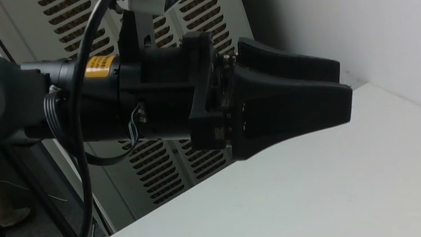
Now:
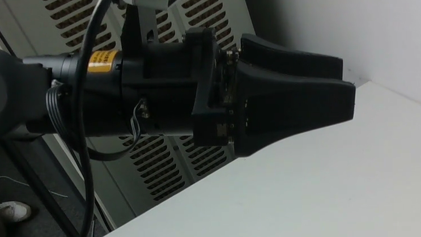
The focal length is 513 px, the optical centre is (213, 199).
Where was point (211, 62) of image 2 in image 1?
[208, 66]
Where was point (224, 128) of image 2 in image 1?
[221, 132]
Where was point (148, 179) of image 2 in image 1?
[147, 182]
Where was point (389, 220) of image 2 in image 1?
[388, 221]
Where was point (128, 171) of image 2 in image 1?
[127, 175]
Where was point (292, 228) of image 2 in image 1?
[292, 230]
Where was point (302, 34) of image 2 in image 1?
[300, 36]
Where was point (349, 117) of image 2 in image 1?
[346, 120]
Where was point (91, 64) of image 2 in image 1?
[89, 69]
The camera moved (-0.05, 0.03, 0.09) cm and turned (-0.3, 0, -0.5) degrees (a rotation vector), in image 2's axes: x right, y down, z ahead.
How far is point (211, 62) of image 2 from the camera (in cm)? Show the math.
Same point in image 1: (208, 66)
Lens distortion: small
Corrected for the turn = (208, 66) rotated by (0.3, 0, 0.5) degrees = (209, 63)
Disparity in x = 209 − 211 = -2 px, too small to triangulate
Depth ≈ 31.3 cm
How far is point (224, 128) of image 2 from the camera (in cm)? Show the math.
Same point in image 1: (221, 132)
Lens distortion: small
Corrected for the turn = (221, 132) rotated by (0.3, 0, 0.5) degrees = (222, 129)
Disparity in x = 222 − 224 = -2 px, too small to triangulate
Depth ≈ 29.6 cm
